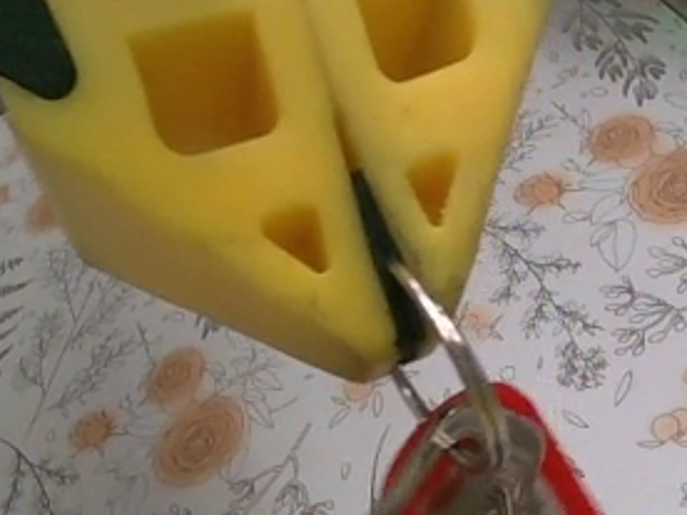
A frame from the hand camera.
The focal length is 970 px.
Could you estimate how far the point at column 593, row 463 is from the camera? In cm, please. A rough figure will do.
28 cm

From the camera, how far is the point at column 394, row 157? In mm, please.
88 mm

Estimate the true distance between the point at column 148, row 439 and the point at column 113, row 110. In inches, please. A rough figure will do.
13 in

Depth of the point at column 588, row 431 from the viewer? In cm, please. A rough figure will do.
29 cm

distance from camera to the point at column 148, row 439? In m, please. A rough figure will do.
0.38 m

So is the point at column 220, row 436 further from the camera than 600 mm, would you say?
No

